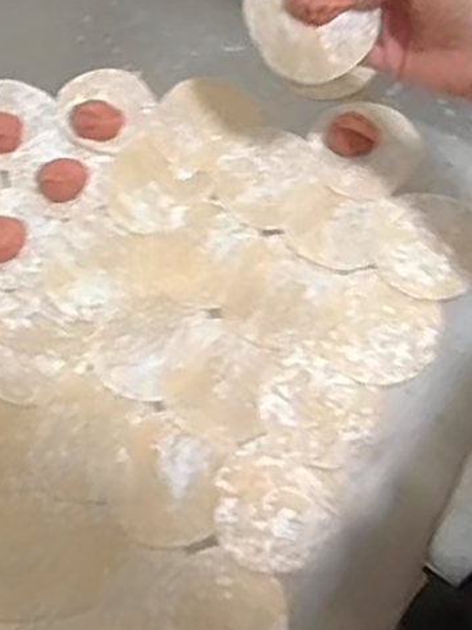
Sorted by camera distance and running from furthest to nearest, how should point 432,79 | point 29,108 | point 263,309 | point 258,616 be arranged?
1. point 29,108
2. point 263,309
3. point 258,616
4. point 432,79

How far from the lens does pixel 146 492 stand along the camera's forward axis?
21.00 inches

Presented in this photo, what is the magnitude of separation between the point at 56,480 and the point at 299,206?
9.83 inches

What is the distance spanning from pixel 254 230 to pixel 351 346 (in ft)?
0.362

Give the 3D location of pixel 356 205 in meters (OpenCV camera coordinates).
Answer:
(0.090, -0.082, 0.575)

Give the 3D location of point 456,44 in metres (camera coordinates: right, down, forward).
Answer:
(0.126, -0.154, 0.427)

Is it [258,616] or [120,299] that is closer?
[258,616]

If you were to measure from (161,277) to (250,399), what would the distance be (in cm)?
10.8

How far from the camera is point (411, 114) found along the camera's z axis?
0.591m

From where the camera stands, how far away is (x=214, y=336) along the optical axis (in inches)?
21.93

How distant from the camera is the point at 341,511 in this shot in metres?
0.520

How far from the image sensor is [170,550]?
522 mm

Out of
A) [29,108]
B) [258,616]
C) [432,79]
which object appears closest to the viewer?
[432,79]

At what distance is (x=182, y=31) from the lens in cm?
63.7

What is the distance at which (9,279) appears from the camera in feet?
1.901

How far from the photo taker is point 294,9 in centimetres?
46.2

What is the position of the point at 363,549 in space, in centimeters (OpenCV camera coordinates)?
(8.1, 14.4, 51.6)

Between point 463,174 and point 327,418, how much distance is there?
21.1cm

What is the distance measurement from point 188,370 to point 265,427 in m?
0.065

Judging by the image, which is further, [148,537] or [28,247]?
[28,247]

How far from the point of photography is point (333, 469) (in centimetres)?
52.7

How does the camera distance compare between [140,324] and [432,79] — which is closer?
[432,79]

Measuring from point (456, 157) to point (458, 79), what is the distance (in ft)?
0.518
